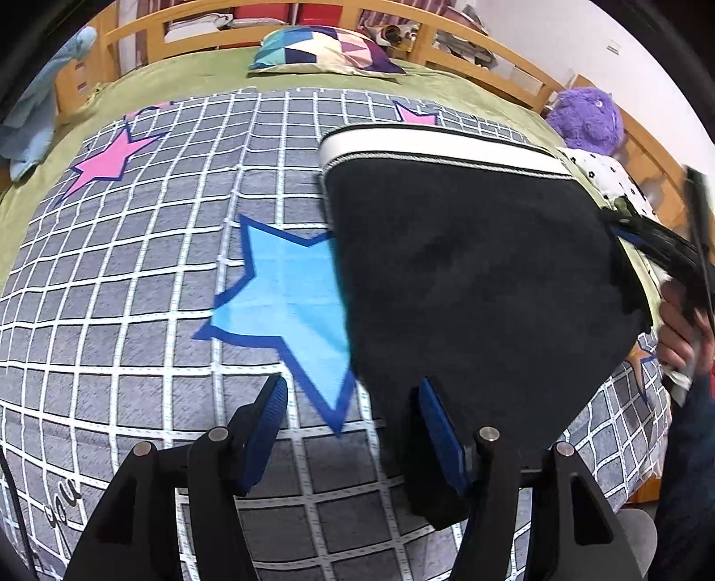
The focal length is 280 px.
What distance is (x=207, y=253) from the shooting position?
18.5 centimetres

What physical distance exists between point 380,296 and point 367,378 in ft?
0.158

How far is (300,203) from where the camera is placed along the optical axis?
0.225 meters

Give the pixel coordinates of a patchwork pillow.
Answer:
(322, 48)

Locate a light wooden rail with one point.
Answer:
(469, 31)

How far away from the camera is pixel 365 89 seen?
1.419 feet

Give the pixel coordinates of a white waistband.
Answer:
(454, 147)

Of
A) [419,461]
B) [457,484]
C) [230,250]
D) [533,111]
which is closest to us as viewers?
[457,484]

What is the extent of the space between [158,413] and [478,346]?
0.645 ft

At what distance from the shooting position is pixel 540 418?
0.135m

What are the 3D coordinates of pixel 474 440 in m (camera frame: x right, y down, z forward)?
(0.037, 0.039, 0.072)

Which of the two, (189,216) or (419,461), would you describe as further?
(189,216)

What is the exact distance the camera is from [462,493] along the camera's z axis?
0.062 m

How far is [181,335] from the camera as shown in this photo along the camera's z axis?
0.152 m

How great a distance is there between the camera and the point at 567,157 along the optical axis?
0.643 meters

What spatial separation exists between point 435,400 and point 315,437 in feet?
0.254

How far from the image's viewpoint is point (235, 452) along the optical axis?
67 millimetres

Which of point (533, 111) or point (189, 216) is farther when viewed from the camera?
point (533, 111)

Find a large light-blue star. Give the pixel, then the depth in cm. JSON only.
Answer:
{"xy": [291, 286], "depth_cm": 18.4}

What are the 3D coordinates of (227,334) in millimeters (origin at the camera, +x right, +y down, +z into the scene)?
(-78, 14, 159)

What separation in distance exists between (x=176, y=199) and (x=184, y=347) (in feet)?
0.496
